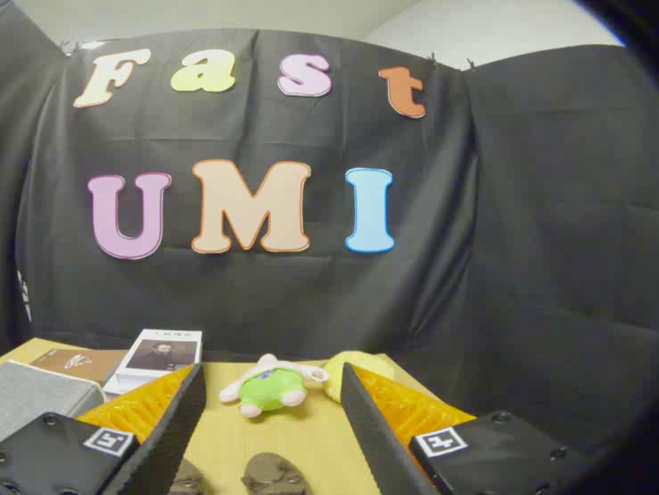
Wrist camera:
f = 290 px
Q: What's the camera-distance offset of the spot at column 424, row 142 beyond the spot at column 431, row 439? [metres] Reply in plain English.
A: Around 0.991 m, I think.
Q: What's the camera-distance offset of the spot at column 393, row 52 beyond the spot at column 39, row 203? [metres] Reply in plain English.
A: Around 0.407 m, I think.
Q: What's the camera-distance offset of the spot at column 426, row 138 beyond the spot at column 122, row 171? [metres] Reply in plain English.
A: Around 0.310 m, I think.
Q: How much distance lies between the spot at column 426, row 138 and the spot at column 393, row 52, point to point? [metres] Reply in plain English.
A: Roughly 0.519 m.
Q: What's the depth of the spot at column 325, row 316 in this frame? [metres] Reply in plain English.
A: 0.944 m.
Q: I'm wondering how far the spot at column 325, row 316 is from the spot at column 39, row 203. [metres] Reply in plain English.
A: Roughly 1.114 m in a straight line.
